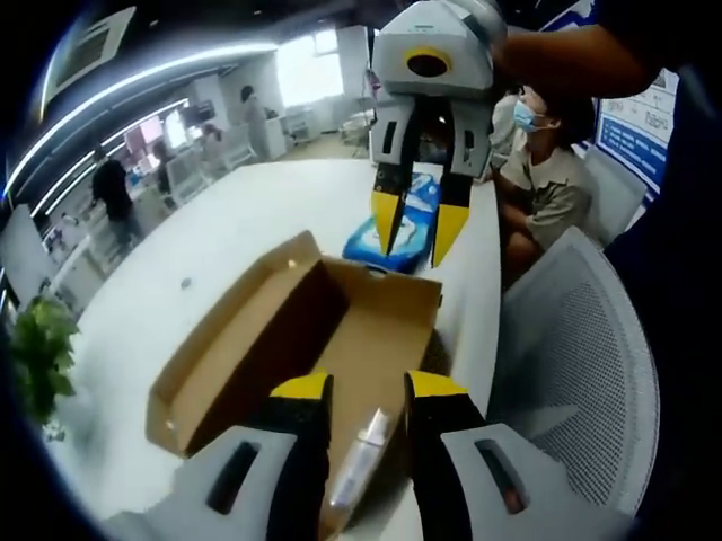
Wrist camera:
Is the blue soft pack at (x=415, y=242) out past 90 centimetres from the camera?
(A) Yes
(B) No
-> B
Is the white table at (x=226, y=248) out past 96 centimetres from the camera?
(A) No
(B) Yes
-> A
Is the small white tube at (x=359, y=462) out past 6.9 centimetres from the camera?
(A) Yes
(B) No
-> A
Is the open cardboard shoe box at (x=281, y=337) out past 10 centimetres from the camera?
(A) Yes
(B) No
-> A
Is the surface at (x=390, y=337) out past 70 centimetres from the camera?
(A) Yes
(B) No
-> B
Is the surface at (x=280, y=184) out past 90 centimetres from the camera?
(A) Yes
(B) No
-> B
